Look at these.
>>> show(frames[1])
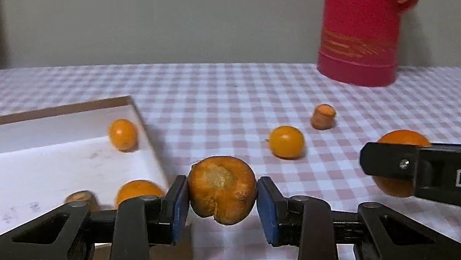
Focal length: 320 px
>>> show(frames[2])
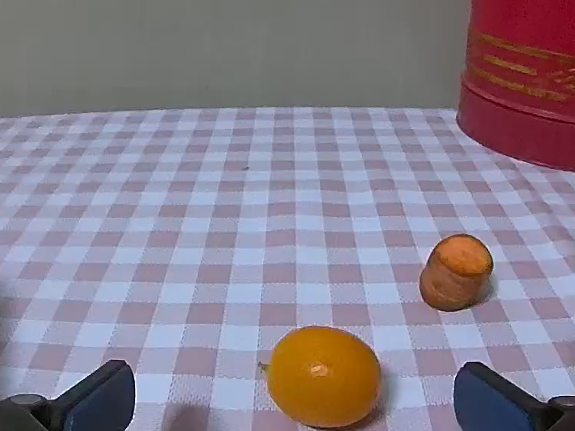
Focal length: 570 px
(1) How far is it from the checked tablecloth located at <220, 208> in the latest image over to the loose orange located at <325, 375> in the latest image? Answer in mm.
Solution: The actual distance between the checked tablecloth located at <220, 208> in the latest image and the loose orange located at <325, 375> in the latest image is close to 160 millimetres.
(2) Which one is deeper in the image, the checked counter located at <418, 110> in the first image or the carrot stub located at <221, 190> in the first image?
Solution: Ranking the carrot stub located at <221, 190> in the first image and the checked counter located at <418, 110> in the first image by depth, the farther comes out as the checked counter.
